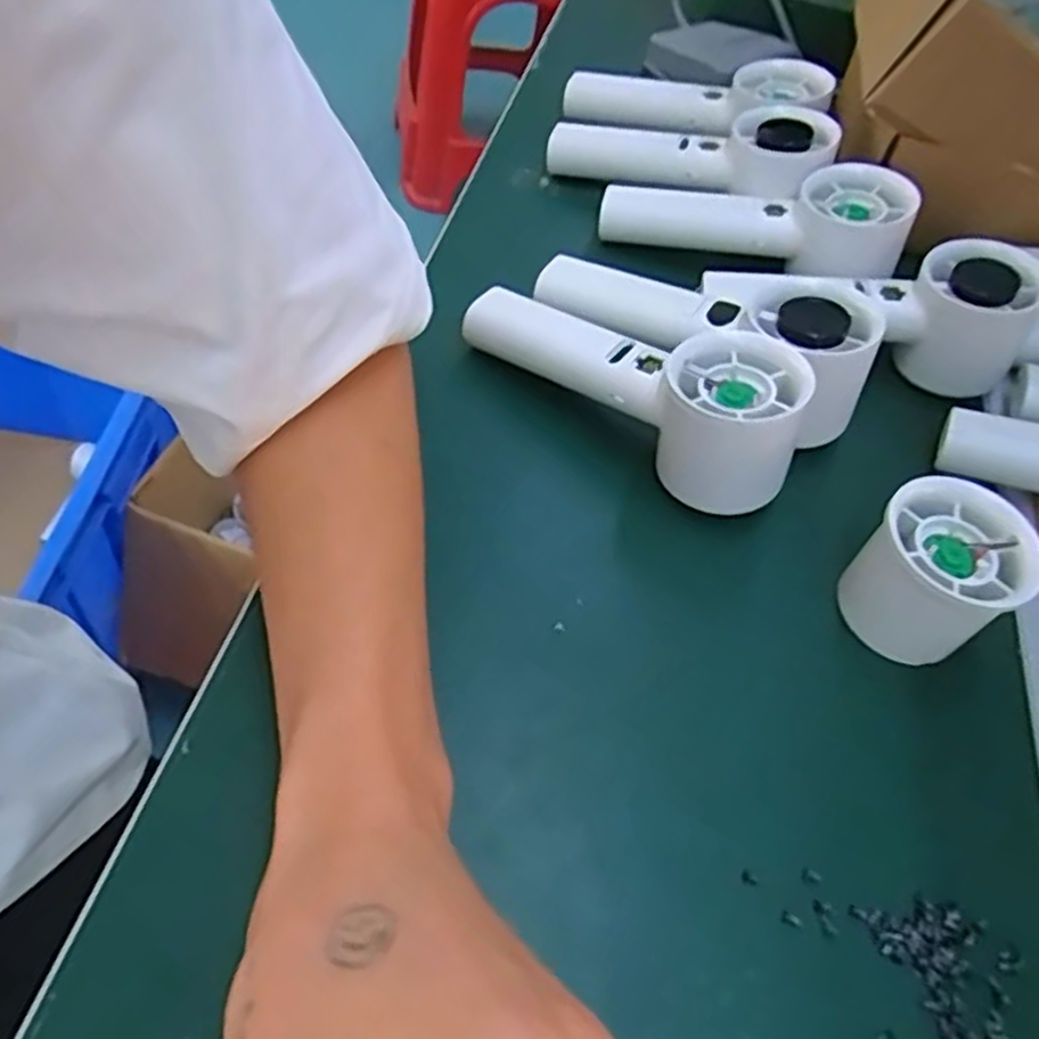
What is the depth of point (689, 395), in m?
0.323
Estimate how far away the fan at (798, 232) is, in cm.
44.0
